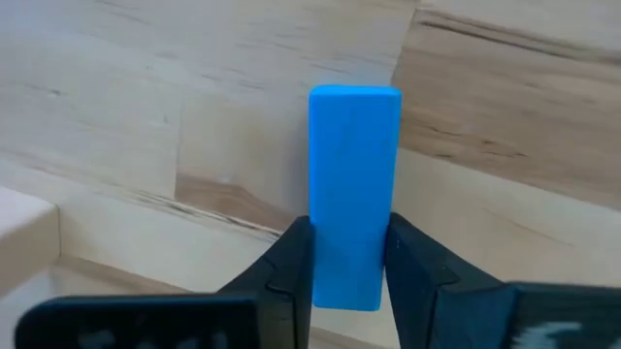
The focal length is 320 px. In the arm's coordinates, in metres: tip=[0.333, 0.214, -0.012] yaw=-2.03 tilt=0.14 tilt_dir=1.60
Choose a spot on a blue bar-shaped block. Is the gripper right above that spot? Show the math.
Blue bar-shaped block: at (354, 174)
Spot straight below the gripper: (346, 229)
Gap right in the picture ≈ 0.001 m
Gap up in the picture ≈ 0.027 m
Picture right, in the arm's axes = (cos(yaw), sin(yaw)) = (cos(-2.03), sin(-2.03)) = (-0.443, -0.896)
Picture up, in the arm's axes = (-sin(yaw), cos(yaw)) = (0.896, -0.443)
Move = gap right · picture right + gap up · picture up = 0.001 · (-0.443, -0.896) + 0.027 · (0.896, -0.443) = (0.024, -0.013) m
Target = tip + move = (0.333, 0.214) + (0.024, -0.013) = (0.357, 0.201) m
Distance to move = √(0.024² + (-0.013)²) = 0.027 m
Lined up (within 0.02 m)? 0.027 ≥ 0.02, so no
